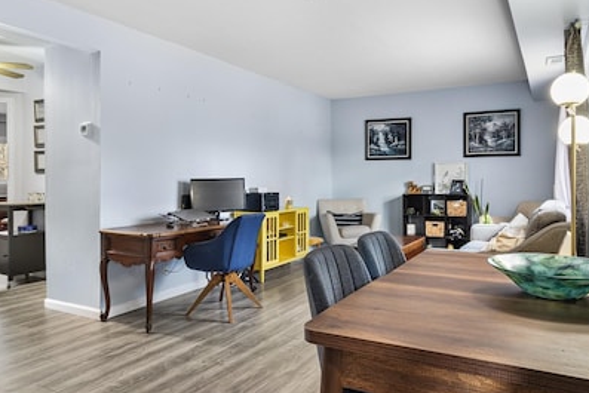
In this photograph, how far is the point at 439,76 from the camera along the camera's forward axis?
5.62 m

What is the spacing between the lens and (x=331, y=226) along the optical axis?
619 centimetres

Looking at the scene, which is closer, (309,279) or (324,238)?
(309,279)

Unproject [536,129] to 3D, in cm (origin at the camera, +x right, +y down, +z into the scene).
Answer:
(321, -89, 586)

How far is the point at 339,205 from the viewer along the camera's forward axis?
6.61 m

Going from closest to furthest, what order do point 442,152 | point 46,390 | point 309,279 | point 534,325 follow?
point 534,325 < point 309,279 < point 46,390 < point 442,152

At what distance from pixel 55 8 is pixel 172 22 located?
850 mm

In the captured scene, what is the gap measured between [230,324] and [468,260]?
6.67 feet

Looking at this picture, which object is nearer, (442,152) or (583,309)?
(583,309)

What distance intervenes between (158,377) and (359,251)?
143cm

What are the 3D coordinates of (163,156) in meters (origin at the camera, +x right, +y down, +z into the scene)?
(-1.22, -0.38, 4.21)

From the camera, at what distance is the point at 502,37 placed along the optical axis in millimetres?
4053

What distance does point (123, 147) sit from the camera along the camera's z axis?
3.82 m

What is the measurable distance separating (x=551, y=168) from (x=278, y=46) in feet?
13.0

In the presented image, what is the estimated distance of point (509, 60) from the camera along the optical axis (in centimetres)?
484

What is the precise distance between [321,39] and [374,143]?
305 centimetres

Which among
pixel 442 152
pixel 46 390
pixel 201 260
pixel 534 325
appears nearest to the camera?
pixel 534 325

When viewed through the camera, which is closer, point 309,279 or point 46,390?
point 309,279

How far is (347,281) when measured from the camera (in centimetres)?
179

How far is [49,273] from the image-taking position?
3.96 m

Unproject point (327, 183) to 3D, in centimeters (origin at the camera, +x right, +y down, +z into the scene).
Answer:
(53, -22, 719)

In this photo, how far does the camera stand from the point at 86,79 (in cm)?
371

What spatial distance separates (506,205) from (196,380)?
197 inches
